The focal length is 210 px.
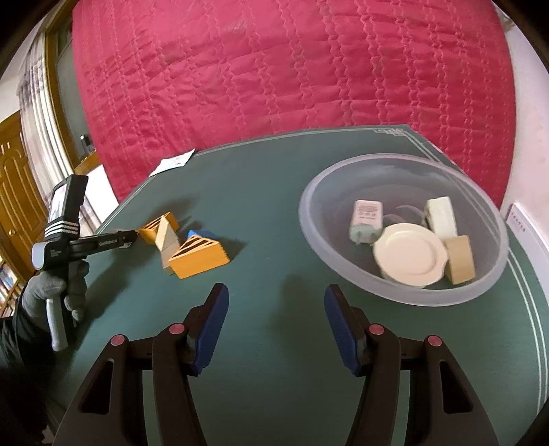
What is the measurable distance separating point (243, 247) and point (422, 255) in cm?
17.6

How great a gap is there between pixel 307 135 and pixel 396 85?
0.958 ft

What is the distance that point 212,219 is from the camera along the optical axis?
11.29 inches

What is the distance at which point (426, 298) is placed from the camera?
101mm

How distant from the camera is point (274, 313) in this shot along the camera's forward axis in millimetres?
161

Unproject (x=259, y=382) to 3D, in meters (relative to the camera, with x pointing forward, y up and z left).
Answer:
(0.119, -0.104, 0.011)

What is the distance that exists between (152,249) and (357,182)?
294mm

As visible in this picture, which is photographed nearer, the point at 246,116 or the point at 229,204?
the point at 229,204

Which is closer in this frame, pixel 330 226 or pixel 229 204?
pixel 330 226

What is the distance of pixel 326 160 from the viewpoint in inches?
13.79

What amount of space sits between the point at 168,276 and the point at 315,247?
16.8 centimetres

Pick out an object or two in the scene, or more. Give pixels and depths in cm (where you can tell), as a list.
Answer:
- pale block (443, 216): 14.7 cm
- white plate (410, 254): 14.4 cm
- tan block (462, 259)
- clear plastic bowl (456, 299)
- charger (365, 218): 18.5 cm
- wedges (199, 256): 19.9 cm

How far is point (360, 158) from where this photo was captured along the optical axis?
0.254 metres

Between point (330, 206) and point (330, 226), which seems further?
point (330, 206)

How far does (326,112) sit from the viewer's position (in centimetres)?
48.4

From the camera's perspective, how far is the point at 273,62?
1.374 feet

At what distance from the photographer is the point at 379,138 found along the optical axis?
15.65 inches

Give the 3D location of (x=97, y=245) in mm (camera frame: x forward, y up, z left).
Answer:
(186, -16, 211)
